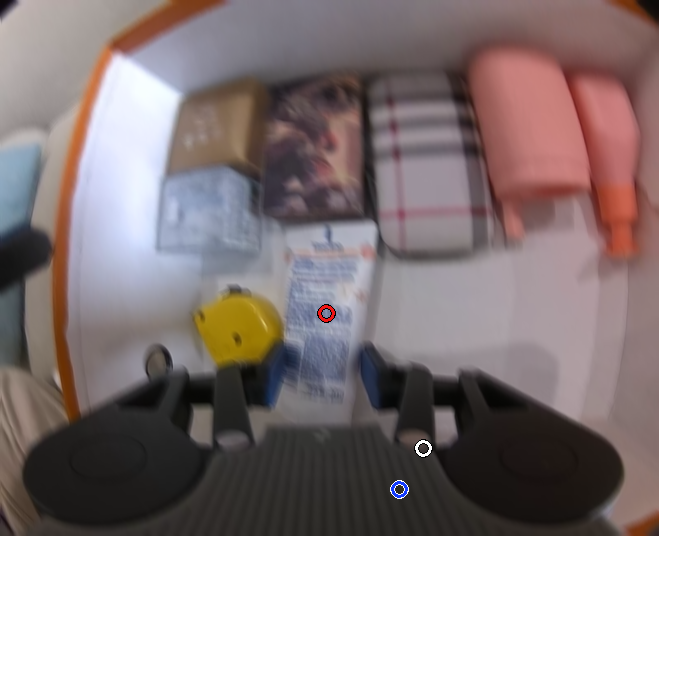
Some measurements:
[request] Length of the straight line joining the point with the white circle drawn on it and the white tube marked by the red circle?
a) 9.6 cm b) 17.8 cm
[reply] a
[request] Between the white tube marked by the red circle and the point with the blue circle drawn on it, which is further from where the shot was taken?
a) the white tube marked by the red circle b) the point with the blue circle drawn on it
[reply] a
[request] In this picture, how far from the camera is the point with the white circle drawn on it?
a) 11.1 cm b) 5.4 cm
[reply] b
